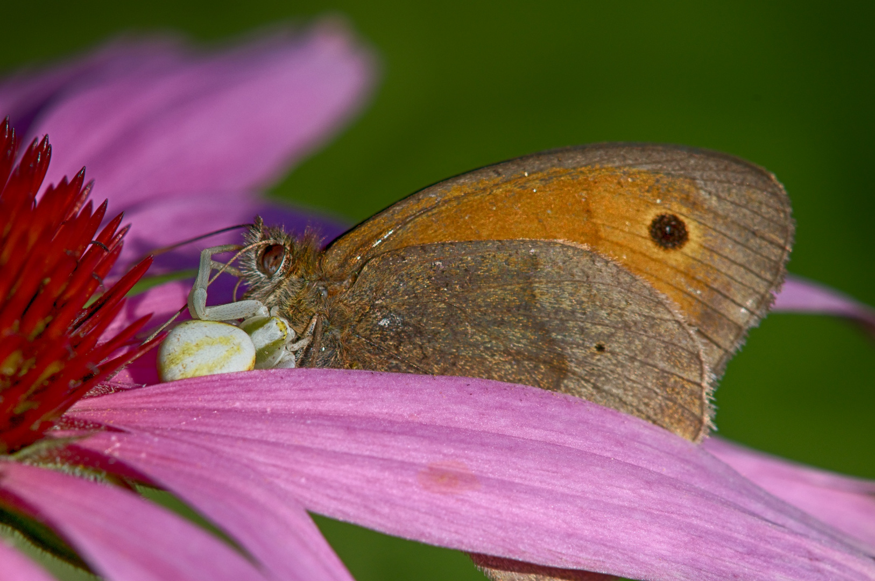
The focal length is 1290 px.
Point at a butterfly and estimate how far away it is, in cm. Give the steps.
Pixel: (539, 279)
Opposite edges: (189, 301), (784, 262)
Apparent span = √((784 - 189)² + (301 - 262)²) = 596 px
Real span ≈ 2.6 cm
Depth = focal length × real span / apparent span = 1290 × 2.6 / 596 = 5.6 cm
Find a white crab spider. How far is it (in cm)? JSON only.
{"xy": [226, 334], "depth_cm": 5.3}
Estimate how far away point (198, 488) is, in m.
0.046
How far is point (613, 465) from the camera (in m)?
0.050
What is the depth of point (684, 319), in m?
0.056
